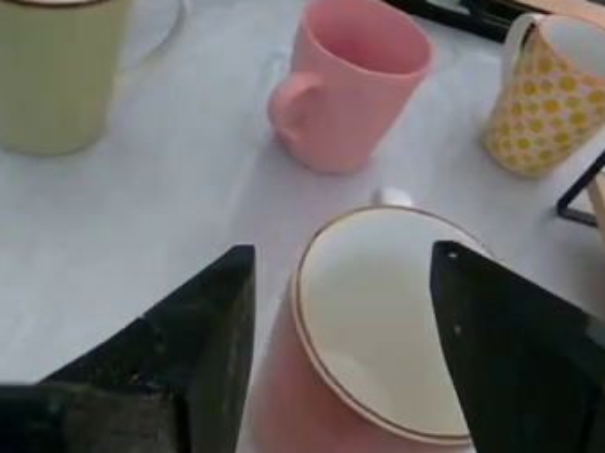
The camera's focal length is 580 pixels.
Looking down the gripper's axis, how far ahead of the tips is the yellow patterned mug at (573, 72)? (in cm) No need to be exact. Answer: around 28cm
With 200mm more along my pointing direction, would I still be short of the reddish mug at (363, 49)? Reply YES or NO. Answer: YES
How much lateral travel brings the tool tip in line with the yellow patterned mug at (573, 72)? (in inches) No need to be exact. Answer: right: 7in
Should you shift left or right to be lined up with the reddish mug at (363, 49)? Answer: right
